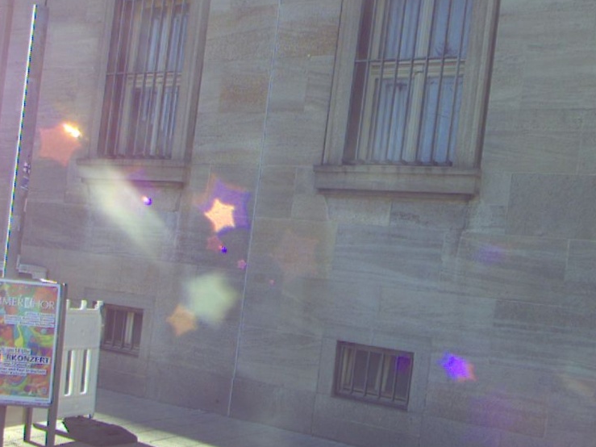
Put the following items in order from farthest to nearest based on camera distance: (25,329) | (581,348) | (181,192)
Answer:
(181,192) > (581,348) > (25,329)

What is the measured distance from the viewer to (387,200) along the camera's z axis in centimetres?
763

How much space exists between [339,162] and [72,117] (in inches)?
154

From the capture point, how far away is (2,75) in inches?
428

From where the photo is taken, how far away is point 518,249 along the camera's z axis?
22.7 feet

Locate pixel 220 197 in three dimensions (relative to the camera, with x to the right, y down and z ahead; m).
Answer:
(-0.84, -0.26, 8.68)

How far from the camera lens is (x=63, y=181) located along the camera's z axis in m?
10.0

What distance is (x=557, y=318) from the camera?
6.64 m

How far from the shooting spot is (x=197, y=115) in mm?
9037

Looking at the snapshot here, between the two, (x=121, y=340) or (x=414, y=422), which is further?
(x=121, y=340)

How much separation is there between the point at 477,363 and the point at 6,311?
12.9 feet

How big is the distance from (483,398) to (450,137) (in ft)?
7.54

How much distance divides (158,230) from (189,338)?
127 centimetres

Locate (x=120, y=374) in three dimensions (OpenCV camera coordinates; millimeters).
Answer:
(-2053, 1685, 9091)

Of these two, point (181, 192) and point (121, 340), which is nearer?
point (181, 192)

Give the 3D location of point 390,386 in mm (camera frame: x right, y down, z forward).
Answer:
(908, 1529, 7650)

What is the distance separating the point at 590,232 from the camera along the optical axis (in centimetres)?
663

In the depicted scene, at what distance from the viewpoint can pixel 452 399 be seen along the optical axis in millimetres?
7015

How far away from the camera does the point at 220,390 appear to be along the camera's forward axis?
832 centimetres

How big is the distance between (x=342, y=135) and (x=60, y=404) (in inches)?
147

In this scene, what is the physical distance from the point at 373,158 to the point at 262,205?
135 centimetres

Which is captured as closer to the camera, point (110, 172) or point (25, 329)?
point (25, 329)

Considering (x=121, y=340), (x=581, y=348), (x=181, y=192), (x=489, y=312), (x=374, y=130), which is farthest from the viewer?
(x=121, y=340)
